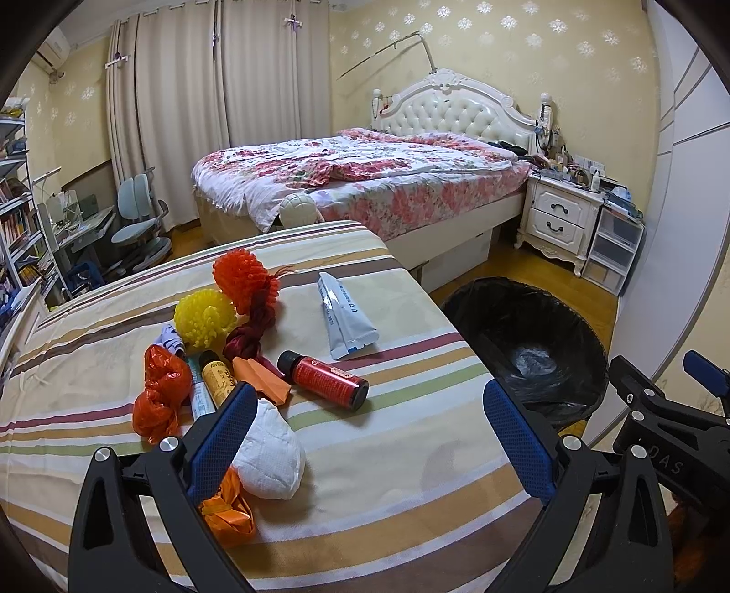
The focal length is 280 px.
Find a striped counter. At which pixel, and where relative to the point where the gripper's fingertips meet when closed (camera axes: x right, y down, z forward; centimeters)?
(388,456), offset (1.3, 6.0, 2.9)

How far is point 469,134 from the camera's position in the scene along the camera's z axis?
6.212ft

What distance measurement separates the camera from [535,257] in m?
1.657

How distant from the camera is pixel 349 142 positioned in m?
1.926

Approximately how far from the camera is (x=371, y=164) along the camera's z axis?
887 millimetres

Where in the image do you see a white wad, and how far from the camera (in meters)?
(269, 451), 0.129 meters

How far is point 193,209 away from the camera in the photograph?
2303 mm

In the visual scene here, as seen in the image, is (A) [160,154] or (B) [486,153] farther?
(A) [160,154]

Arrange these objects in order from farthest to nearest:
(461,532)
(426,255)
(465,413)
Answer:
(426,255), (465,413), (461,532)

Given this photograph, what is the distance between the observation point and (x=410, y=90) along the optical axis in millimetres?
2076

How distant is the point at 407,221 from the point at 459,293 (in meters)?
0.594

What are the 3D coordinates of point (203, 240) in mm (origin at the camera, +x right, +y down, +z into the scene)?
(-1440, -583, 2087)

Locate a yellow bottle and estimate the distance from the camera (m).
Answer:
[216, 376], 0.174 m

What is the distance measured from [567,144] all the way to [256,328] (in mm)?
2284

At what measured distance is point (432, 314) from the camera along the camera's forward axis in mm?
272

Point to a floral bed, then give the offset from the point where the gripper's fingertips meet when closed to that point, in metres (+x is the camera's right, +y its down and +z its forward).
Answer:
[365, 182], offset (-0.011, -0.413, 0.659)

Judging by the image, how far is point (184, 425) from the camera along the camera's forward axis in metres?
0.164

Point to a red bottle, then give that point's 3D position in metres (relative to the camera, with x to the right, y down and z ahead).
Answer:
[326,378], at (-0.028, 0.048, 0.182)

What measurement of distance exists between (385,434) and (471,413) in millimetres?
64

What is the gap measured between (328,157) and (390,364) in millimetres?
1171

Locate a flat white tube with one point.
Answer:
(345, 314)

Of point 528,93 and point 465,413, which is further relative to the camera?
point 528,93

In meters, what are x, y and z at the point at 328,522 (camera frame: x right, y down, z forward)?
(-0.023, 0.122, 0.123)
